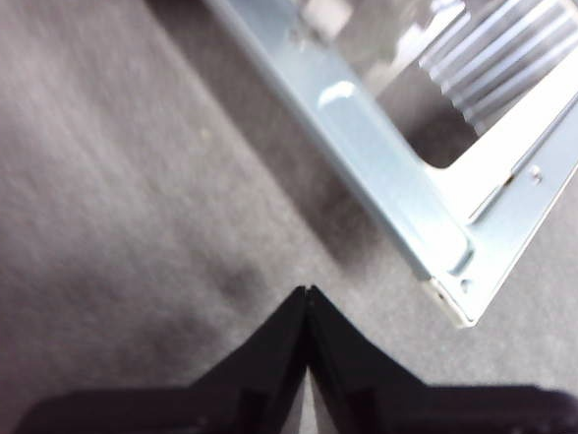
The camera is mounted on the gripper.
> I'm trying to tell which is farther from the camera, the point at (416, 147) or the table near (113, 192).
the point at (416, 147)
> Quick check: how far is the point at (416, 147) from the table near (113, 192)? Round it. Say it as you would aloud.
fifteen centimetres
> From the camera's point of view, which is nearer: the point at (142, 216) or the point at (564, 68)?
the point at (142, 216)
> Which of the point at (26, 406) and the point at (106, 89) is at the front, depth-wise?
the point at (26, 406)
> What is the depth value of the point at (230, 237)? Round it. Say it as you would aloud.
sixteen centimetres
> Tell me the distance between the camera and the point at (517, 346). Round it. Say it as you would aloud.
twenty-one centimetres
